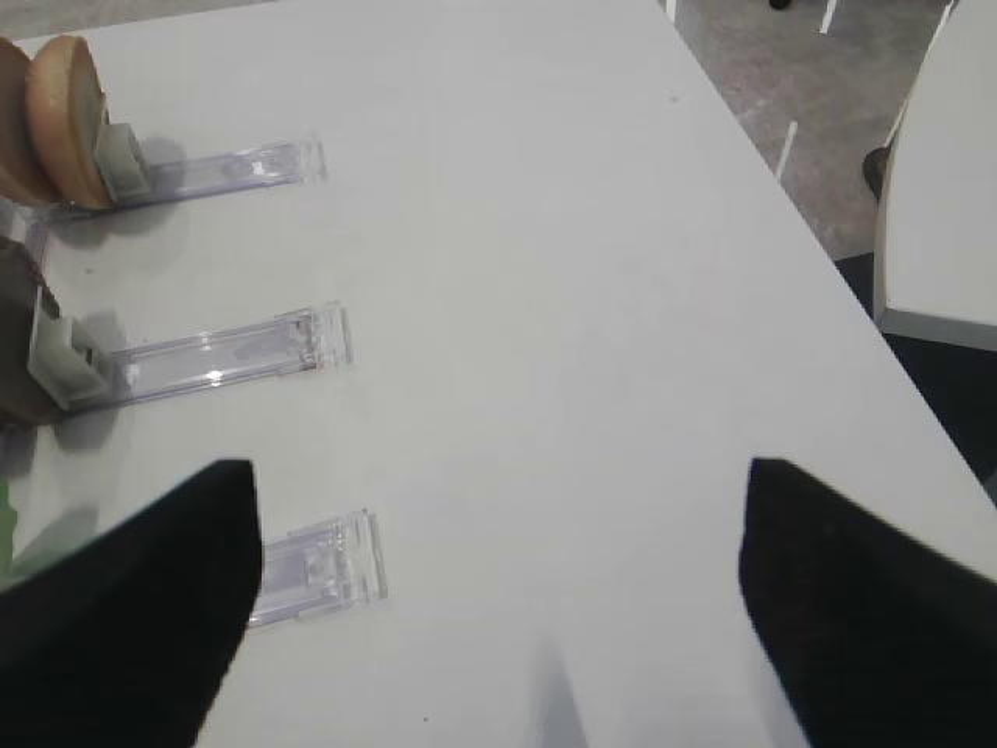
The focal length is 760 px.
What is the full left/right, up/down, forward/back move of the jaws toward the bun halves near (63, 102)? Use a full sentence.
Answer: I can touch the bun halves near (63, 102) with my fingertips by moving 8.1 inches to the left, 1.7 inches up and 10.9 inches forward.
